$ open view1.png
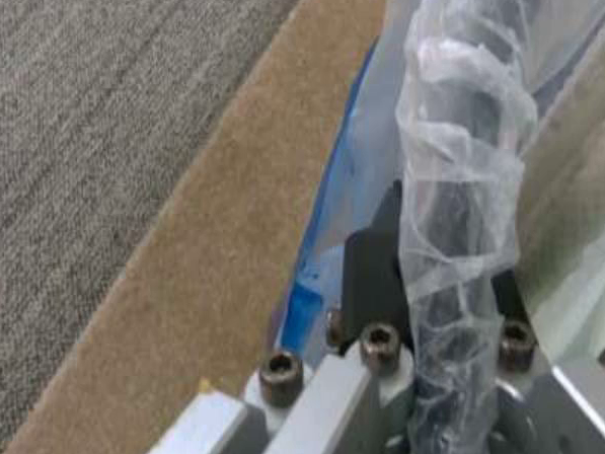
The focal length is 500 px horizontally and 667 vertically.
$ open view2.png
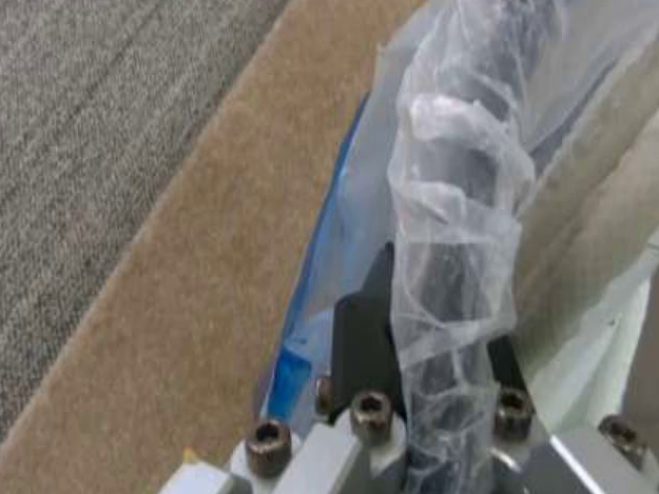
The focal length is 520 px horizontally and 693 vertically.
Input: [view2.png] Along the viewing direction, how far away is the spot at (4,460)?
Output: 0.342 m
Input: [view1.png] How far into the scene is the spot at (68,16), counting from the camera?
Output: 0.511 m
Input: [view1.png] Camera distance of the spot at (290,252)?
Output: 0.438 m
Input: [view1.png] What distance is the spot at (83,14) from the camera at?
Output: 0.514 m
